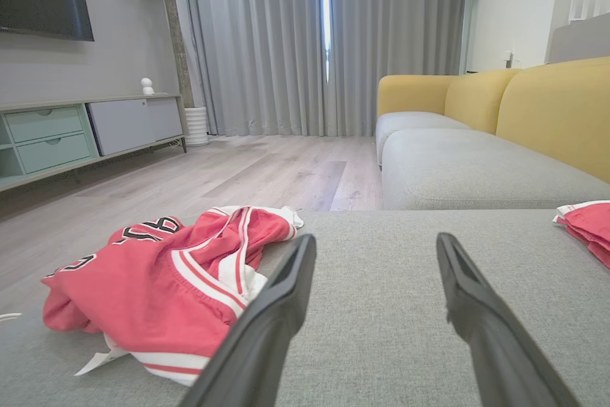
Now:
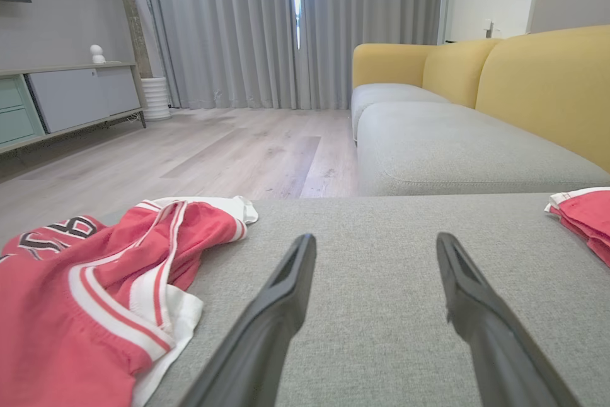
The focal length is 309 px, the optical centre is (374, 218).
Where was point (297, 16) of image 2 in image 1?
[327, 50]
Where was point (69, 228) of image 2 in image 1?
[159, 225]
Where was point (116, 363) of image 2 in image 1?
[214, 315]
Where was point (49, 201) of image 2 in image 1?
[102, 216]
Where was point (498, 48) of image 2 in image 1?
[517, 78]
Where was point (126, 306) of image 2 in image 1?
[216, 278]
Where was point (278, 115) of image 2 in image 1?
[307, 141]
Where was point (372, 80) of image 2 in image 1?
[396, 109]
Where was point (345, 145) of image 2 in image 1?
[369, 169]
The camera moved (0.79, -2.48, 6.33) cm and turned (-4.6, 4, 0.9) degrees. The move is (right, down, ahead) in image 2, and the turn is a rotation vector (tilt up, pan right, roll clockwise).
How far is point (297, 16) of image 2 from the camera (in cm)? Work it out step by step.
Match in image 1: (327, 50)
Lens distortion: small
With the camera's turn undone = (327, 50) rotated by (4.6, -4, -0.9) degrees = (299, 15)
Disparity in x = 299 - 297 = 2 px, too small to triangulate
Depth by eye ≈ 316.0 cm
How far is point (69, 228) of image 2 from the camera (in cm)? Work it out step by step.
Match in image 1: (159, 225)
Lens distortion: too large to triangulate
Depth by eye ≈ 27.7 cm
